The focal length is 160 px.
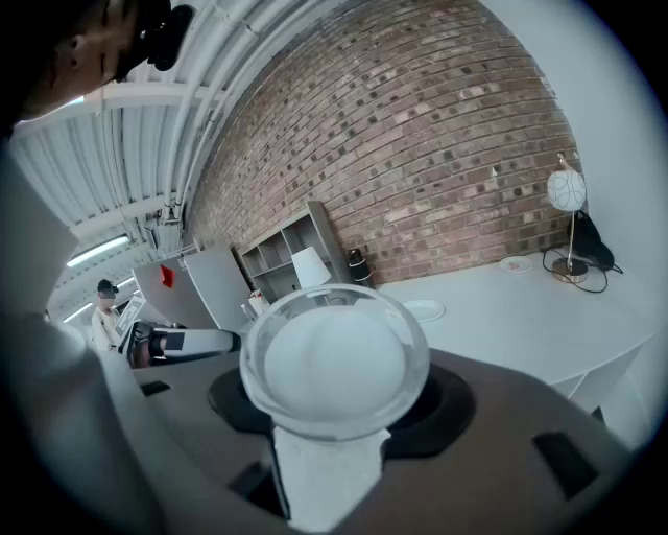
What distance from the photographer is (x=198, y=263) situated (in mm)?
1253

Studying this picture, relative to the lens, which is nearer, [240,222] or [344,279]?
[344,279]

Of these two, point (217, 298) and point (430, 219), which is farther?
point (217, 298)

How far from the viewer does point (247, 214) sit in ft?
4.196

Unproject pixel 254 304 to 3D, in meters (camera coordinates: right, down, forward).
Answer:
(-0.623, 0.299, 1.099)

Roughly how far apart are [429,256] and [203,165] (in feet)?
8.381

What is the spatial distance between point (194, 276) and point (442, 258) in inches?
76.15

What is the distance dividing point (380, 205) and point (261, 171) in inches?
36.14

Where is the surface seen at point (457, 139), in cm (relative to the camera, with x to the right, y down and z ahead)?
(49.9, -51.7, 44.8)

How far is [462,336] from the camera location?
1.159ft

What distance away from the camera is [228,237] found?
5.383 ft

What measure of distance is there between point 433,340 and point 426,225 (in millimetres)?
500

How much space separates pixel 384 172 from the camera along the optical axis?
65.8 cm

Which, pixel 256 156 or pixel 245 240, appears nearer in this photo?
pixel 256 156

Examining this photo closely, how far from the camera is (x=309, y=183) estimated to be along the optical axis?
2.852ft

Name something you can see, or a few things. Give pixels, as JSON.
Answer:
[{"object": "cup", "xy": [335, 359]}]

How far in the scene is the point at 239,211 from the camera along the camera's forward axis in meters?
1.329

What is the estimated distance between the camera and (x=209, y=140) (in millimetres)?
1191
